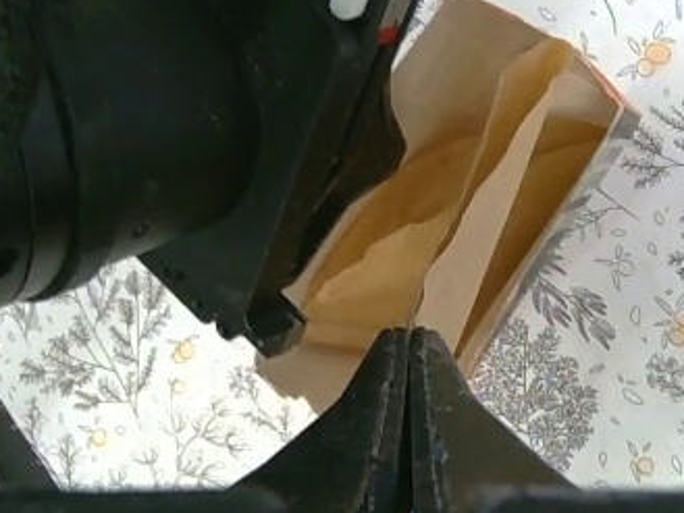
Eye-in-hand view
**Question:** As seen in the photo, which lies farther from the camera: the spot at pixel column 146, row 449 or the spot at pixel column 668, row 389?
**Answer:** the spot at pixel column 146, row 449

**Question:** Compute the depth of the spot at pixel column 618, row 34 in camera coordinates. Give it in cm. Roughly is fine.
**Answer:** 41 cm

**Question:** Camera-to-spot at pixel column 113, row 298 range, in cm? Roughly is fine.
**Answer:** 48 cm

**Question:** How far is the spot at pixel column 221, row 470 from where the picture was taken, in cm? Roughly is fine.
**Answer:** 44 cm

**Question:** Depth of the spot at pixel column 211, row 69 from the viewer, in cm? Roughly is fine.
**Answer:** 14 cm

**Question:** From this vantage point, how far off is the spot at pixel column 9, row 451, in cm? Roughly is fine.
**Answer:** 49 cm

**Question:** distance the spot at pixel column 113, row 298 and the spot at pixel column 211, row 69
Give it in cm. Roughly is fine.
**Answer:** 36 cm

